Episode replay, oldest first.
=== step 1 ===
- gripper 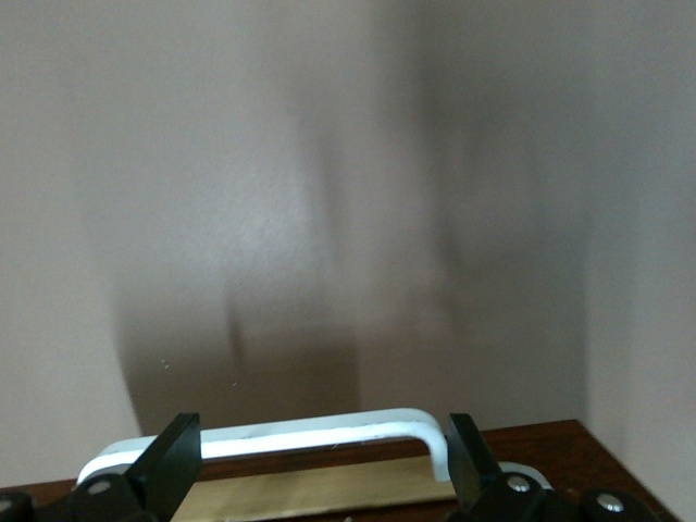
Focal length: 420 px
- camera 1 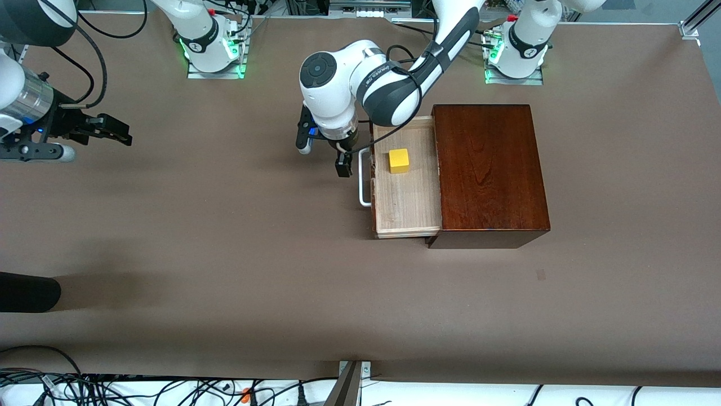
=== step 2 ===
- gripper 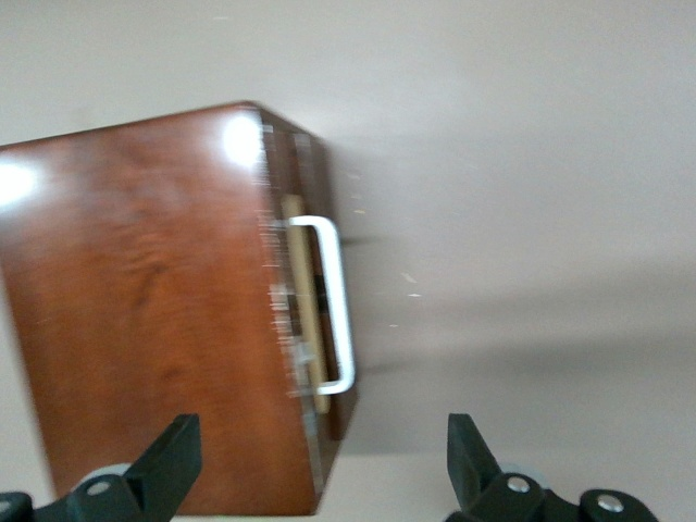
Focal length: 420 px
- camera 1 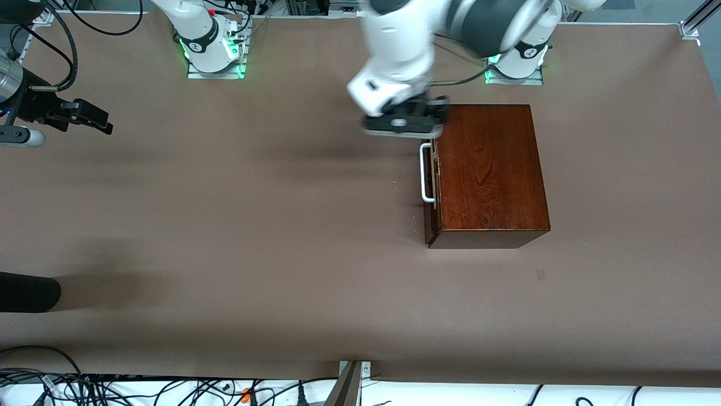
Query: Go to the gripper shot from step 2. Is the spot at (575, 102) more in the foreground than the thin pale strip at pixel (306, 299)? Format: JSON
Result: {"estimate": false}
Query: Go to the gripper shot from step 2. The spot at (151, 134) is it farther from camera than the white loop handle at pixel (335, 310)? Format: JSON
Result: {"estimate": false}
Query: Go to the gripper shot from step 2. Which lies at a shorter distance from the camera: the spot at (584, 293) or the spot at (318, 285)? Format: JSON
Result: {"estimate": "spot at (318, 285)"}
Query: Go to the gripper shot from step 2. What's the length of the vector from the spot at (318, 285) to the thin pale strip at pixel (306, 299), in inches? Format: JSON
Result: {"estimate_in": 1.2}
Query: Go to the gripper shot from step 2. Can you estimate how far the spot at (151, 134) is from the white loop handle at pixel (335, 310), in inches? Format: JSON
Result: {"estimate_in": 8.1}
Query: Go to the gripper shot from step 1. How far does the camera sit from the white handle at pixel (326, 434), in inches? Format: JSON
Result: {"estimate_in": 6.7}
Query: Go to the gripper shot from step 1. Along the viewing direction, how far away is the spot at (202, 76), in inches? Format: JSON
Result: {"estimate_in": 11.1}
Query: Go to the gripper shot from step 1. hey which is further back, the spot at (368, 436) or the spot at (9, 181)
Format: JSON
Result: {"estimate": "spot at (9, 181)"}
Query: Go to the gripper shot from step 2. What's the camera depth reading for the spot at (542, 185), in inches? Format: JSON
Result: {"estimate_in": 18.9}
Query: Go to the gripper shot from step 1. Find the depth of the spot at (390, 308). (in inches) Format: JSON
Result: {"estimate_in": 12.5}
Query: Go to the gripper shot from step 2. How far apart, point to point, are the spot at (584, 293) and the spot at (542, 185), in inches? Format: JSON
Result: {"estimate_in": 5.4}
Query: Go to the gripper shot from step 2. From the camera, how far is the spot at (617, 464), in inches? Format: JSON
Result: {"estimate_in": 20.2}
